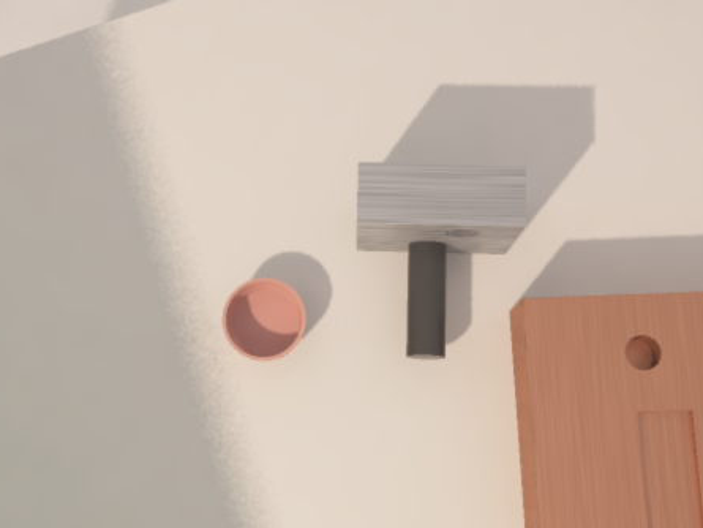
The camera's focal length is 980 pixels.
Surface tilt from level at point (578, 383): 0 deg
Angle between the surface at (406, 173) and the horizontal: 0 deg
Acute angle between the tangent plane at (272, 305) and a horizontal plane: 0 deg
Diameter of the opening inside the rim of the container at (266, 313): 4 centimeters
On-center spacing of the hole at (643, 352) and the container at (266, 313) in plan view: 18 centimeters
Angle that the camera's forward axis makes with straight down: 12 deg
